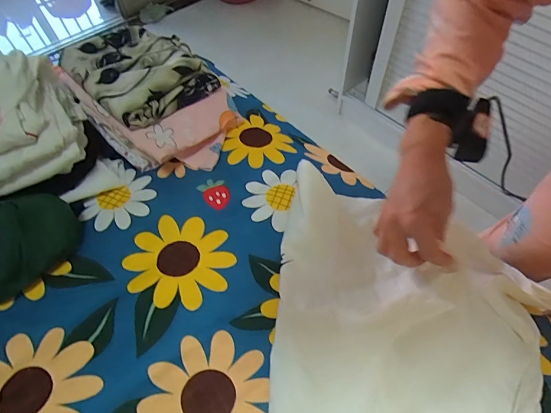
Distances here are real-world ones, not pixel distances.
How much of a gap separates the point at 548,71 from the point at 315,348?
2.890 ft

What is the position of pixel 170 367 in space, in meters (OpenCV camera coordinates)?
(-0.133, 0.204, 0.429)

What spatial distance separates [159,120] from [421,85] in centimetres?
40.3

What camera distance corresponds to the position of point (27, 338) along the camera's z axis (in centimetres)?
45.9

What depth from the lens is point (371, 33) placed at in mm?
1228

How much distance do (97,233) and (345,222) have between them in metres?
0.40

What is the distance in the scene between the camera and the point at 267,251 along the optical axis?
20.06 inches

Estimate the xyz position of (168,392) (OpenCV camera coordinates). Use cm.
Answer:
(-13.1, 22.9, 41.5)

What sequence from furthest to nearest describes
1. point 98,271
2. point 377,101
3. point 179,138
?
1. point 377,101
2. point 179,138
3. point 98,271

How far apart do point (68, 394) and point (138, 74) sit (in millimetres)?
467

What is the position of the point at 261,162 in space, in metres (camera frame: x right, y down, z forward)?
(-0.026, -0.080, 0.612)

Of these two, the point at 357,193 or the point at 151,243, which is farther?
the point at 357,193

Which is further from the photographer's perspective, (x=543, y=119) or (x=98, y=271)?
(x=543, y=119)

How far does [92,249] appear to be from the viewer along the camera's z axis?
526 millimetres

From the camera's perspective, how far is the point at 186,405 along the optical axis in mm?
406

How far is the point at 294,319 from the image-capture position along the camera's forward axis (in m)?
0.42

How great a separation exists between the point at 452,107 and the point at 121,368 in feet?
1.65

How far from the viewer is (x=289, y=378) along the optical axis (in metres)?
0.39

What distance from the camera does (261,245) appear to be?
0.52 metres

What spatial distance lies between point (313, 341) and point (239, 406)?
0.12 meters

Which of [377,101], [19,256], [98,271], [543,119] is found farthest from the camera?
[377,101]

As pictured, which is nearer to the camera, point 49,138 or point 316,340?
point 316,340

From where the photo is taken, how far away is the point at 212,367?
42.8 cm
